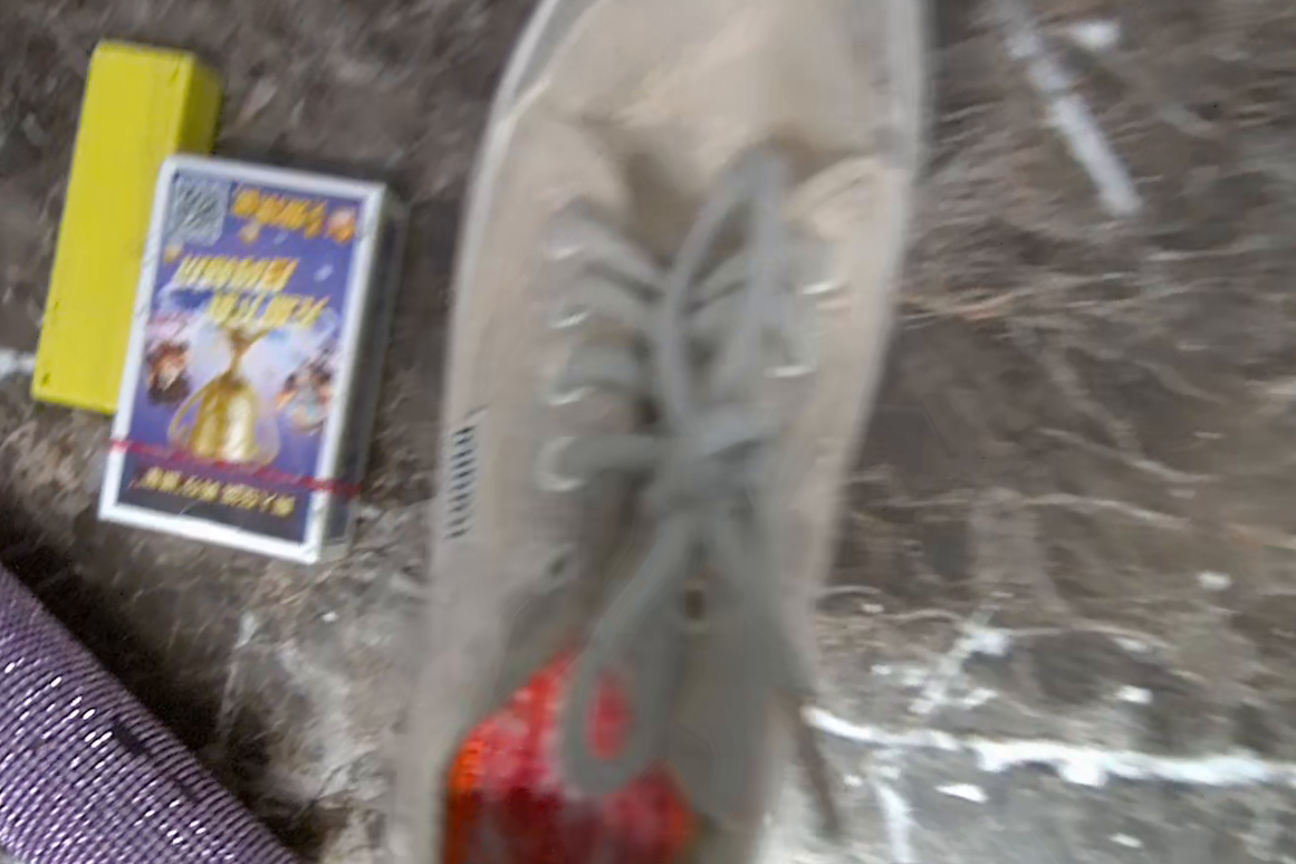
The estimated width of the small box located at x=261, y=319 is 6.2 centimetres.
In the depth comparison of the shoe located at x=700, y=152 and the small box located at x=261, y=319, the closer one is the shoe.
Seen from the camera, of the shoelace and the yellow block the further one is the yellow block.
